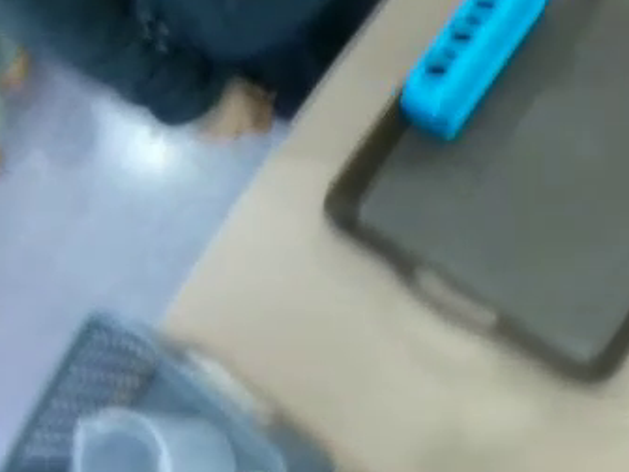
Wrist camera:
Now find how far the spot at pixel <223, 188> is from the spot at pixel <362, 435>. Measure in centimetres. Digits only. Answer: 128.7
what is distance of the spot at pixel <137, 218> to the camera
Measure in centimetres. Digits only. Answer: 185.4
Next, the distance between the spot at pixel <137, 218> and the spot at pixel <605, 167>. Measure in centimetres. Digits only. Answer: 151.3
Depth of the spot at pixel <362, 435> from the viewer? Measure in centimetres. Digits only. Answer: 55.1
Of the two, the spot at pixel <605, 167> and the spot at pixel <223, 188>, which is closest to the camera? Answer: spot at pixel <605, 167>
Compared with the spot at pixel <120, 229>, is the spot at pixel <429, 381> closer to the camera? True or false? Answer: true
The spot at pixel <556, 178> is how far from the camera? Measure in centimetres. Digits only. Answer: 54.5
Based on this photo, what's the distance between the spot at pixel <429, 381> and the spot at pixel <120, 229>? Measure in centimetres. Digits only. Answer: 147.8
